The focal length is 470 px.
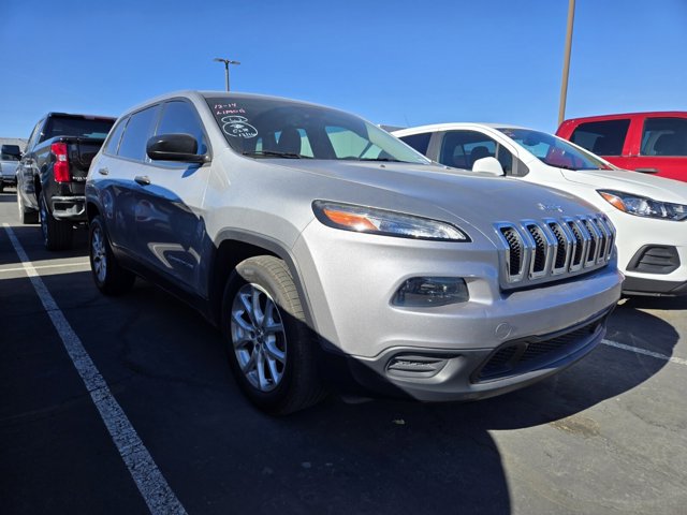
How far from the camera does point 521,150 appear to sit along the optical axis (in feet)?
15.5

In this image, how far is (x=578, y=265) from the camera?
2.19 metres

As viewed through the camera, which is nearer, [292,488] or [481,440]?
[292,488]

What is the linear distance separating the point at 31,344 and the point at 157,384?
1.20 m

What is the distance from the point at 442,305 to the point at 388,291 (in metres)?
0.22

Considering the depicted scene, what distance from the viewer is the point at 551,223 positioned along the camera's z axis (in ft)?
6.82

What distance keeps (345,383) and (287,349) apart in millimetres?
326

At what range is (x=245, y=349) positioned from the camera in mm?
2516

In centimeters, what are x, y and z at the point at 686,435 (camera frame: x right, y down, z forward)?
(172, 89, 234)

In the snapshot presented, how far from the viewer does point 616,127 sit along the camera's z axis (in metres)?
6.57

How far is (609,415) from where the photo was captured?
8.16ft

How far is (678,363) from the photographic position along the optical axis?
3.18 meters

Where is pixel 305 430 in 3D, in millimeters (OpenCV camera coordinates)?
(-184, 837, 2258)

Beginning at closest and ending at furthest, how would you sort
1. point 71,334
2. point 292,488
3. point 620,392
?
point 292,488, point 620,392, point 71,334

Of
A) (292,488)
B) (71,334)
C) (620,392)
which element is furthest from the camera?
(71,334)

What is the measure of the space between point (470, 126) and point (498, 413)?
11.6 feet

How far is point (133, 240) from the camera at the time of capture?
140 inches

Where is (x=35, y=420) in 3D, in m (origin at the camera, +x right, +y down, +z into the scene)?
(-1.52, 0.80, 2.31)

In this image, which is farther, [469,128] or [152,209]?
[469,128]

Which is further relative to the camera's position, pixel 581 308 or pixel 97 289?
pixel 97 289

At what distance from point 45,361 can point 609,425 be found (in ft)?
10.9

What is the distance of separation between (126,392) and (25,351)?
3.45 feet

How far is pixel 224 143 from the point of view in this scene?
266 cm
